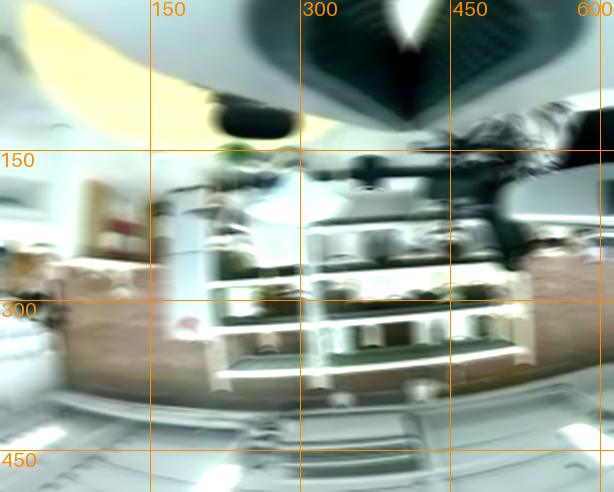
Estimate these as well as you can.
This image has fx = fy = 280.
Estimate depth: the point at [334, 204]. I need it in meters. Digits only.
1.50
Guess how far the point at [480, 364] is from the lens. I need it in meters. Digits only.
2.54
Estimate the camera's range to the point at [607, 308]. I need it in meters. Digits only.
2.13
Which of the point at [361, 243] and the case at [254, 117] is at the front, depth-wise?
case at [254, 117]
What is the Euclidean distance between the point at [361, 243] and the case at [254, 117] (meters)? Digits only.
1.96
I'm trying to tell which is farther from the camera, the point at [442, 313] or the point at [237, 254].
point at [237, 254]
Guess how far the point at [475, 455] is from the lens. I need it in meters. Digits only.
1.85
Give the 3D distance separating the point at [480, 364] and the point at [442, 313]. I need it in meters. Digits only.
1.12
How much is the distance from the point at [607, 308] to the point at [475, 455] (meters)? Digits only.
2.66
